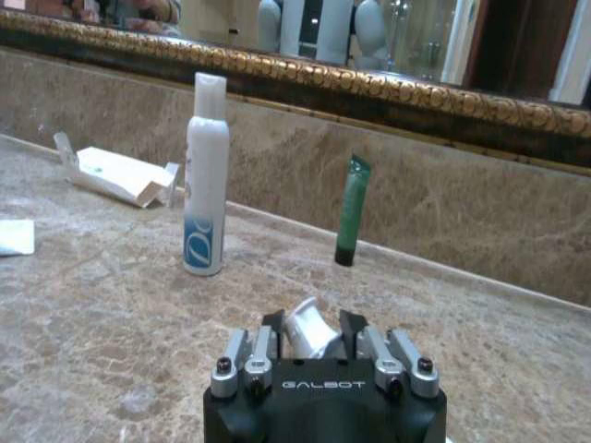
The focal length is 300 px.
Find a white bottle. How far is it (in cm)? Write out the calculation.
Pixel: (208, 133)
Endpoints: (186, 173), (227, 175)
Size in pixels = sqrt((227 - 186)**2 + (175 - 173)**2) = 41 px
Real size ~ 3.6 cm
Distance = focal length * real size / size in pixels = 300 * 3.6 / 41 = 26.3 cm
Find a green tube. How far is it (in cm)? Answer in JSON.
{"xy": [360, 171], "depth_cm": 34.9}
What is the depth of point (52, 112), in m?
0.561
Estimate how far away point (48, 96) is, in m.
0.557
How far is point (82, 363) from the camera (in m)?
0.184
